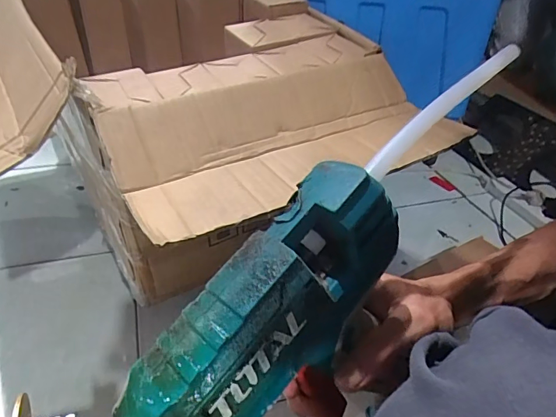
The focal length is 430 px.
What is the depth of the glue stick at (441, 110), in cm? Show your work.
Edges: (369, 174), (514, 43)
True size ≈ 12.8 cm
Size in the image = √((514 - 369)² + (174 - 43)²) = 195 px
Depth = focal length · true size / size in the image = 430 · 12.8 / 195 = 28.2 cm
